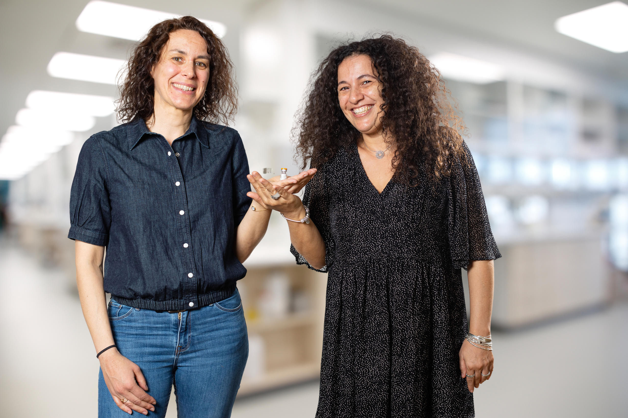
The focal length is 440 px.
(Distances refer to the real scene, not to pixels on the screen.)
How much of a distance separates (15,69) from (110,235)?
168 cm

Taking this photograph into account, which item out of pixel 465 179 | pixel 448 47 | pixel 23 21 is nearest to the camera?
pixel 465 179

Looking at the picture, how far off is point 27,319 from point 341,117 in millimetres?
1989

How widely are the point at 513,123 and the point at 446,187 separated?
148 inches

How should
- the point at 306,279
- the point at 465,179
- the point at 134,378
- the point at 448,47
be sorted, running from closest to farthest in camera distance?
the point at 134,378 → the point at 465,179 → the point at 306,279 → the point at 448,47

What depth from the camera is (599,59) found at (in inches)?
165

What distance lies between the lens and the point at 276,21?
330cm

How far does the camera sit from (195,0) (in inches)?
106

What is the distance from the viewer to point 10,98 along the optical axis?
2146 mm

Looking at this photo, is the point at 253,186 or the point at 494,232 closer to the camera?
the point at 253,186

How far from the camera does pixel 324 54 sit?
3559mm

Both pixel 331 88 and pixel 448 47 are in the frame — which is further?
pixel 448 47

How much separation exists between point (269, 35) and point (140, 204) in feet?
8.88

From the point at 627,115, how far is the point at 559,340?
2.31 metres

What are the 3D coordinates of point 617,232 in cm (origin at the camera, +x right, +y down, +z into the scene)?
(289, 22, 422)

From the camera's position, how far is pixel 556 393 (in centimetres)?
288

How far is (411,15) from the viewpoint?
3.59 metres

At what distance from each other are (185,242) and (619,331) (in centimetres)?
428

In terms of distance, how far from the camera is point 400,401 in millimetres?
1073

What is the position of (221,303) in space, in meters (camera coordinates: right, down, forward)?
(-0.22, 0.22, 1.05)

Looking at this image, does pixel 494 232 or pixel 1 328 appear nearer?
pixel 1 328

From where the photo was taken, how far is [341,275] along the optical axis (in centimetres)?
113

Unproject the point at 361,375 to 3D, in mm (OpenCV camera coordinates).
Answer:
(117, 412, 1094)
